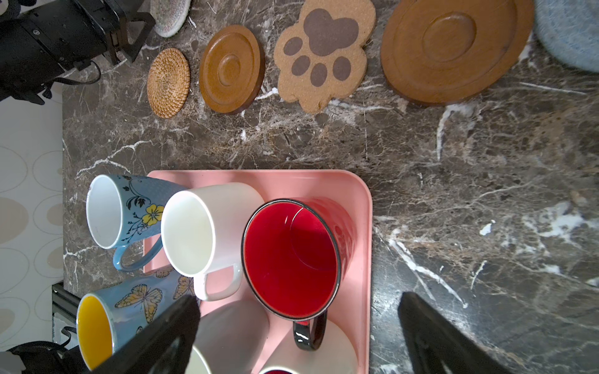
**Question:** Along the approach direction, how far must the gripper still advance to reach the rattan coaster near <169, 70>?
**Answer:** Close to 33.1 cm.

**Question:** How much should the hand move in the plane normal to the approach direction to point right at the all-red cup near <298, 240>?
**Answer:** Shift 0.2 cm right and 7.6 cm down.

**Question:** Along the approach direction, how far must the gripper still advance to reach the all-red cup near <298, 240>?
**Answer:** Close to 13.0 cm.

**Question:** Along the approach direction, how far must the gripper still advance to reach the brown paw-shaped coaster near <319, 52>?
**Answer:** Close to 21.3 cm.

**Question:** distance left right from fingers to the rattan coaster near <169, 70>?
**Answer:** That's 21.0 cm left.

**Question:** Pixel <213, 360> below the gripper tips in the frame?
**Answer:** Yes.

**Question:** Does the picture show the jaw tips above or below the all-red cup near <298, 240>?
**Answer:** In the picture, the jaw tips are below the all-red cup near <298, 240>.

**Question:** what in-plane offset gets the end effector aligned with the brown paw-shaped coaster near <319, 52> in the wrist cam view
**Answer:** You'd go 2.6 cm right and 10.7 cm up.

